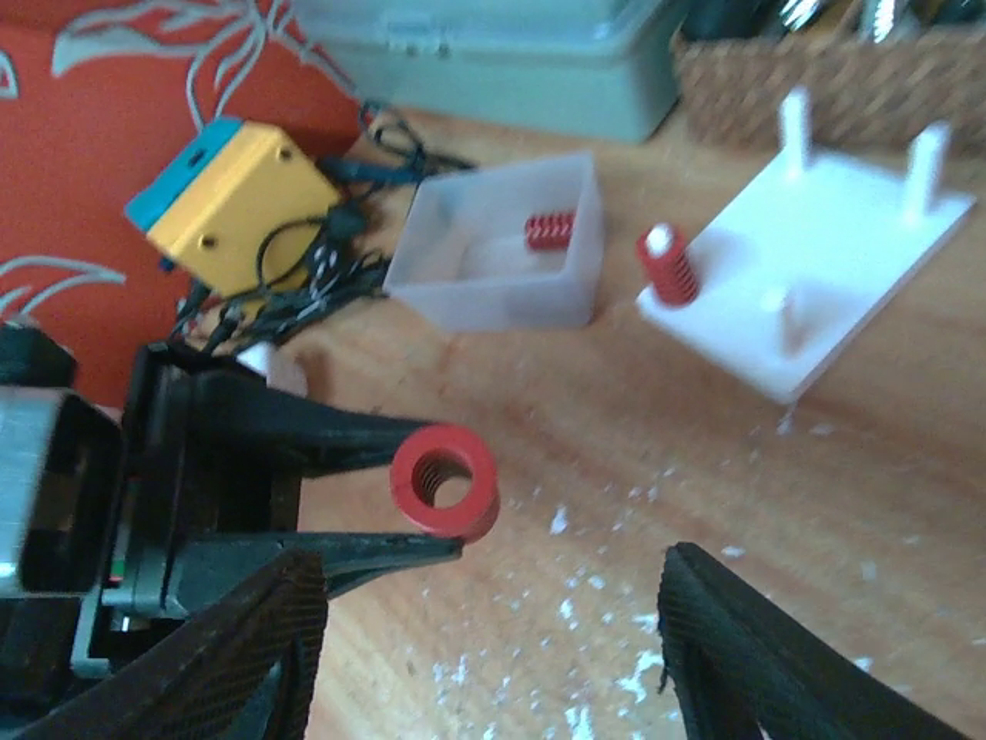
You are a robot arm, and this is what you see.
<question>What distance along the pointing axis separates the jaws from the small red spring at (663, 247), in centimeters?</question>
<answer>That'd be 27.8 centimeters.</answer>
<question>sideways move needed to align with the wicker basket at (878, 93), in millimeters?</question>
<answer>My estimate is 230 millimeters to the right.</answer>
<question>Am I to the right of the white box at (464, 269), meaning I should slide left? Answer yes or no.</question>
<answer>yes</answer>
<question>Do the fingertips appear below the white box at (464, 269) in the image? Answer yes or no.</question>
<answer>Yes.</answer>
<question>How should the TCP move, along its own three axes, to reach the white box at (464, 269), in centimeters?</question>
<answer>It's 2.9 centimeters to the left, 8.5 centimeters down and 42.8 centimeters forward in the gripper's frame.</answer>
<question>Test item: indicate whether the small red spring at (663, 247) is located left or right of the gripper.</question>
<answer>Easy: right.</answer>
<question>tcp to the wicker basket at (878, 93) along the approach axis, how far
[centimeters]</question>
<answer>32.9 centimeters along the approach axis.</answer>
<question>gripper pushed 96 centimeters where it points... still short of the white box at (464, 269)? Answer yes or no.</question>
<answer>no</answer>
